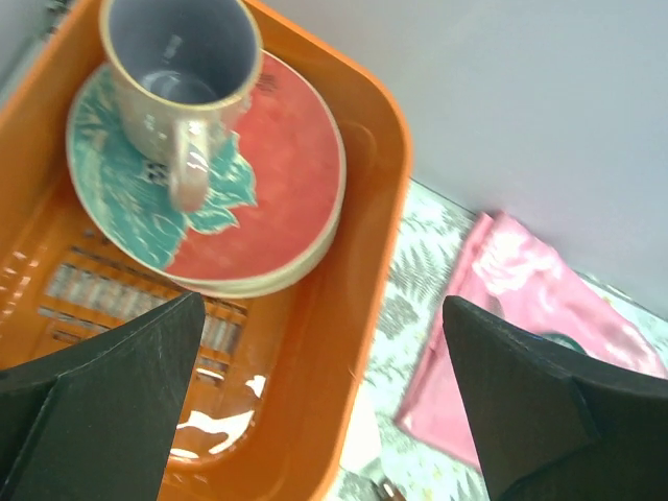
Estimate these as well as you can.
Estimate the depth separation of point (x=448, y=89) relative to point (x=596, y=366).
35.7 cm
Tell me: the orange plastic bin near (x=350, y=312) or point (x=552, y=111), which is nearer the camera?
The orange plastic bin near (x=350, y=312)
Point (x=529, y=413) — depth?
8.7 cm
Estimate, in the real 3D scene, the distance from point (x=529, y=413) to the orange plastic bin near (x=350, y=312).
25.2 cm
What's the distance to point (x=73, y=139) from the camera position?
29.0 cm
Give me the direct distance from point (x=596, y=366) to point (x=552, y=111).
43.2 cm
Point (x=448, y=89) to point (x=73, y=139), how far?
36.0 cm
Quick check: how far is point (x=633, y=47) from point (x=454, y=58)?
14.8 cm
